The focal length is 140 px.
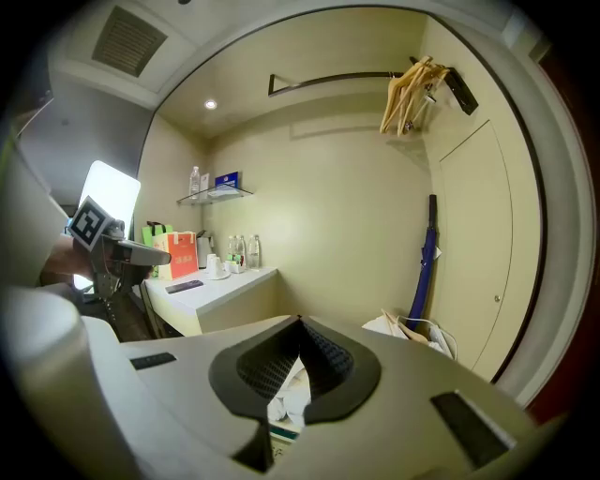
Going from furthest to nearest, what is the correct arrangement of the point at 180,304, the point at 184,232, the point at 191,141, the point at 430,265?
the point at 191,141 > the point at 184,232 > the point at 430,265 > the point at 180,304

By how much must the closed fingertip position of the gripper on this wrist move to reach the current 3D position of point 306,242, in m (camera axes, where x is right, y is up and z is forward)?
(0.035, 0.055, 0.712)

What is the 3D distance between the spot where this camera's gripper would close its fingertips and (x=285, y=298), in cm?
84.5

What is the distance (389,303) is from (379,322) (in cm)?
19.5

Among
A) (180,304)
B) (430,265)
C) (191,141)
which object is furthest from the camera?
(191,141)

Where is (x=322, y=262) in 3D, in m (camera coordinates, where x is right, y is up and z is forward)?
(0.119, -0.110, 0.798)

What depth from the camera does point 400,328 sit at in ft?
1.62

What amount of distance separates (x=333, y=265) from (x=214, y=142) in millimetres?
1445

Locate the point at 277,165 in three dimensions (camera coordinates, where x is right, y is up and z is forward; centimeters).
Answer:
(-14.9, 49.7, 84.2)

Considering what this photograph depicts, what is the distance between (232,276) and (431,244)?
1047 millimetres

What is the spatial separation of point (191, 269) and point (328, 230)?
2.803ft

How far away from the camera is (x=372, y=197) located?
0.69m

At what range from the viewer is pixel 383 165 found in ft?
2.15

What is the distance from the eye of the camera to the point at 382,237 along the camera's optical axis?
2.256ft

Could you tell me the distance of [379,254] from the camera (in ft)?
2.29

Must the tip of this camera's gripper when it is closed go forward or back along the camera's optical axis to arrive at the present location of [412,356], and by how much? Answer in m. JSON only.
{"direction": "back", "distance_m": 0.063}

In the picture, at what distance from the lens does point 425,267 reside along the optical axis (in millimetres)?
577

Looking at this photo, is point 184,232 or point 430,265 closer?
point 430,265

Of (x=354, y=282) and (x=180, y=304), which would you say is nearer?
(x=180, y=304)

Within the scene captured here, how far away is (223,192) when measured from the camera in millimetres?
824

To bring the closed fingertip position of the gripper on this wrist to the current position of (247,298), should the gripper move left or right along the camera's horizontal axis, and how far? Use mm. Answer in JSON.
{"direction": "left", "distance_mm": 240}

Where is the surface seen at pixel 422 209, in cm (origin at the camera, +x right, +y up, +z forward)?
(64.1, 17.6, 60.9)

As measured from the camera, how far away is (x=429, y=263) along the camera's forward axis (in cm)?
56.2

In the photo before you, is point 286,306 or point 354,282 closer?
point 354,282

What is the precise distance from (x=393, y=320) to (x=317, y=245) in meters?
0.55

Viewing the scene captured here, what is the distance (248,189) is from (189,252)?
560 millimetres

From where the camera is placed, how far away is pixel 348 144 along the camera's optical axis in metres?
0.70
